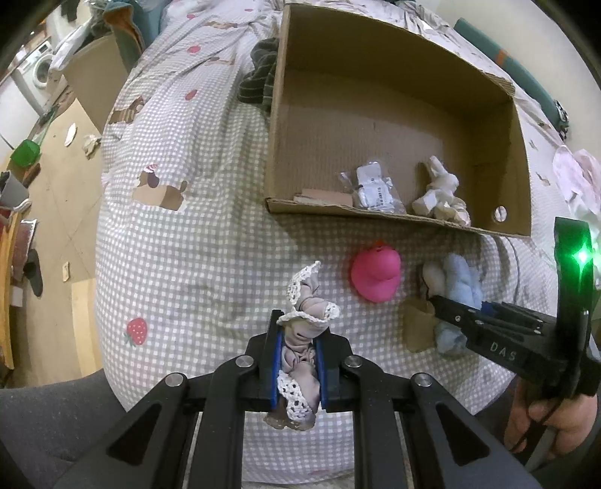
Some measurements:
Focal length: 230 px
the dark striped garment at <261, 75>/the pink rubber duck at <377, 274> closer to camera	The pink rubber duck
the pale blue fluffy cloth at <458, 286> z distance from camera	16 cm
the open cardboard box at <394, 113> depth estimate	22 cm
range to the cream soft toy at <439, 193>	21 cm
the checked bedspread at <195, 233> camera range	19 cm
